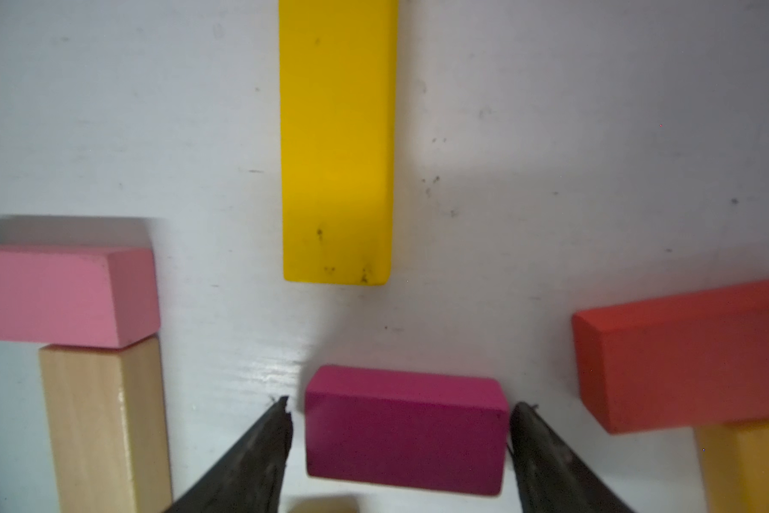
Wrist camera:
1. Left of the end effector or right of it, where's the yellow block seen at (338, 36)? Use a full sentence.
To grasp the yellow block seen at (338, 36), the jaws have to slide left.
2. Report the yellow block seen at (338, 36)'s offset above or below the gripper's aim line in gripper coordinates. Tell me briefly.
Go 10.2 cm up.
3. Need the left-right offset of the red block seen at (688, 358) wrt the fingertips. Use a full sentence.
Relative to the jaws, the side-to-side position of the red block seen at (688, 358) is 7.3 cm right.
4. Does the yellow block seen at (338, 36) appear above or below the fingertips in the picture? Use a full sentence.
The yellow block seen at (338, 36) appears above the fingertips in the picture.
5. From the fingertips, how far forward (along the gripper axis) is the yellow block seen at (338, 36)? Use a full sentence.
The axial distance from the jaws to the yellow block seen at (338, 36) is 2.7 cm.
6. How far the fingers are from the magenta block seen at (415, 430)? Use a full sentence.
The distance separating the magenta block seen at (415, 430) from the fingertips is 1.1 cm.
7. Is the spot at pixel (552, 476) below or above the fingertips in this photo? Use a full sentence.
In the photo, the spot at pixel (552, 476) is below the fingertips.
